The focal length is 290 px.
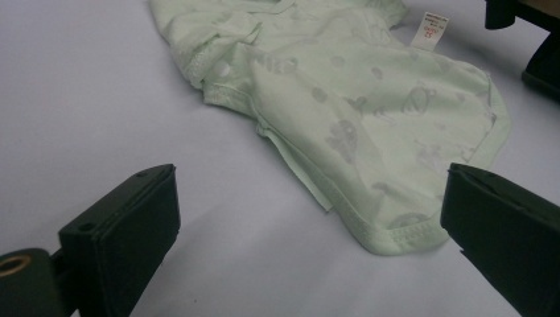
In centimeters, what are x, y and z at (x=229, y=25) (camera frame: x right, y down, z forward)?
(-3.5, -8.9, 19.2)

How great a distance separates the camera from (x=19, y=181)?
11.0 cm

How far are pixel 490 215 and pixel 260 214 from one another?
0.267 feet

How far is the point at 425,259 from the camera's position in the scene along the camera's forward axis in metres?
0.129

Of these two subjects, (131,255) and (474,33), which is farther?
(474,33)

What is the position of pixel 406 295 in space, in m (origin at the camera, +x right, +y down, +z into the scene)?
(0.051, 0.056, 0.116)

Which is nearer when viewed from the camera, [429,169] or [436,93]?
[429,169]

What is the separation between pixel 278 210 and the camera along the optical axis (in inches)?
5.01

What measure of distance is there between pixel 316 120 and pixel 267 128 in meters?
0.025

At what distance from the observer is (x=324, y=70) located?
0.170 metres

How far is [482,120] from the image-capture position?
0.206m

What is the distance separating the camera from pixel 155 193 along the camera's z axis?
2.87 inches

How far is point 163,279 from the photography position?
0.328ft

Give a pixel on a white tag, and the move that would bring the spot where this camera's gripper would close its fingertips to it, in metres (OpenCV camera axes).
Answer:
(429, 32), offset (0.115, -0.113, 0.125)

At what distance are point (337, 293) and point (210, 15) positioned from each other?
0.598ft

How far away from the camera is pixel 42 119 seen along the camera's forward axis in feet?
0.423

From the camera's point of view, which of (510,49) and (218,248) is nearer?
(218,248)

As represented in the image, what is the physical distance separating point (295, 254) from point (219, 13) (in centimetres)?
16.7
